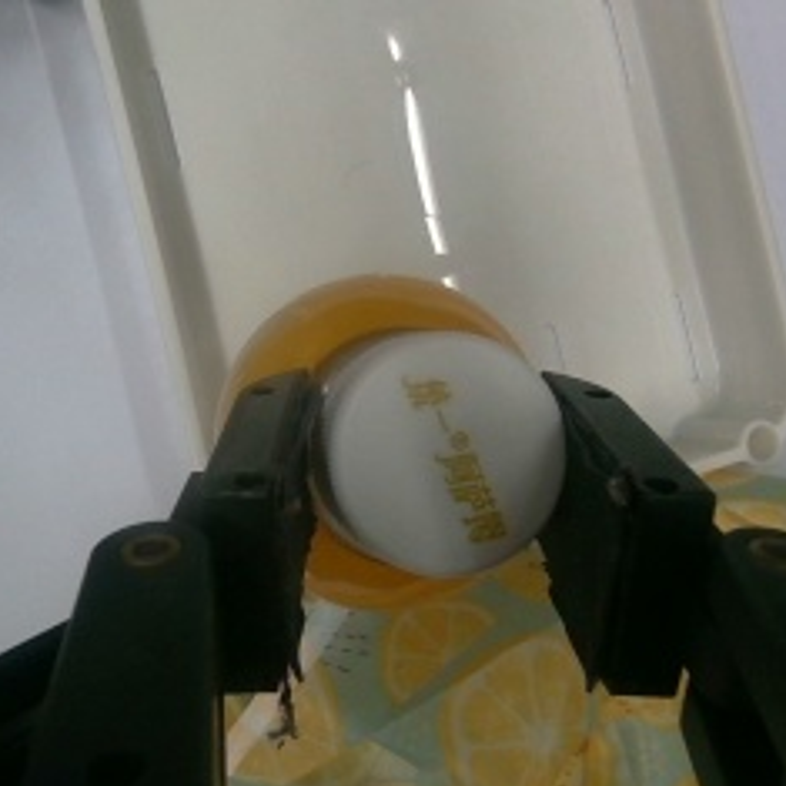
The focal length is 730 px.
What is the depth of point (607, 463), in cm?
8.4
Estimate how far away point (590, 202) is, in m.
0.273
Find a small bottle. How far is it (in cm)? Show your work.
Location: (436, 436)
Endpoints: (313, 473), (529, 367)
Size in pixels = √((529 - 313)² + (473 - 367)²) = 241 px
True size ≈ 3.1 cm
Distance = focal length · true size / size in pixels = 730 · 3.1 / 241 = 9.4 cm
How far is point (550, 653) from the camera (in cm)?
18.1
